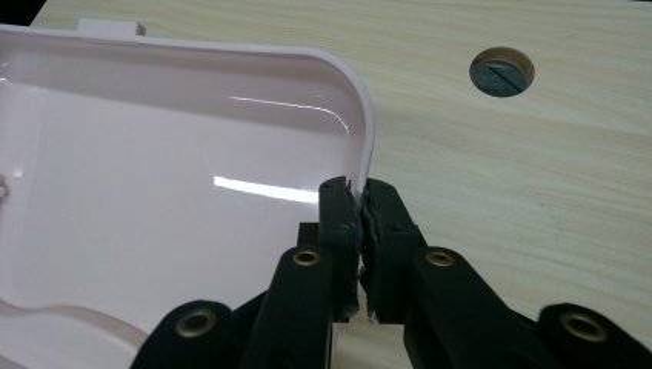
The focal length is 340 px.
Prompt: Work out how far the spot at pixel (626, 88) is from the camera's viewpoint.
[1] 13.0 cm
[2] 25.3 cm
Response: [2] 25.3 cm

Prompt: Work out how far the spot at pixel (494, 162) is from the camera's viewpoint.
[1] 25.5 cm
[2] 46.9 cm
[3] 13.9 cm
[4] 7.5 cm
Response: [1] 25.5 cm

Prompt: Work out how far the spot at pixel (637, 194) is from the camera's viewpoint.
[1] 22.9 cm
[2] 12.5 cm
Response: [1] 22.9 cm

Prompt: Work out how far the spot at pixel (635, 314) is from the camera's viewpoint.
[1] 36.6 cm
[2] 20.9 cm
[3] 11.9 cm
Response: [2] 20.9 cm

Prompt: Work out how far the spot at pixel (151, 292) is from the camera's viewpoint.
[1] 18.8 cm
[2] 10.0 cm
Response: [1] 18.8 cm

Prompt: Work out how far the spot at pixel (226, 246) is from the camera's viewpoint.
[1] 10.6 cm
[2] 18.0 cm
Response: [2] 18.0 cm

